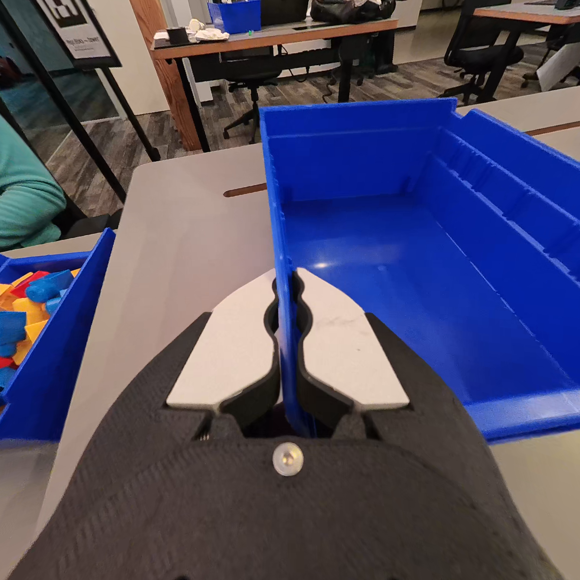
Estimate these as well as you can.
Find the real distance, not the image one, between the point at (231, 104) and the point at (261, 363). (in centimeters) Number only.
408.3
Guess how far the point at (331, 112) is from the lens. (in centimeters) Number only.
25.0
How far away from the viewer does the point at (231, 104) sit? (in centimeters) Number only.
322.3
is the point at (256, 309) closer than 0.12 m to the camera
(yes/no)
yes
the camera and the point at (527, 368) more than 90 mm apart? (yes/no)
yes
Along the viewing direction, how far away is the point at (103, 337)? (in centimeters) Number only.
23.4
